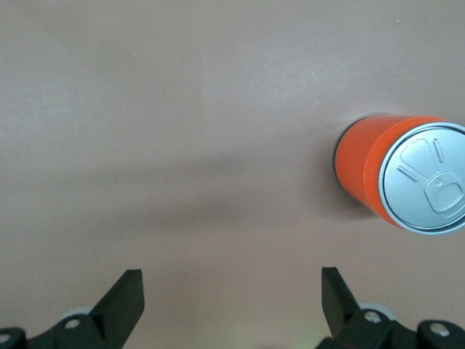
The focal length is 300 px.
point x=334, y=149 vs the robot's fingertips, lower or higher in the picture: higher
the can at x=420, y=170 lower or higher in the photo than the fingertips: higher
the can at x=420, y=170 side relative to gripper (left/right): right
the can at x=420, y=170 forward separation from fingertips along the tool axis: 0.27 metres
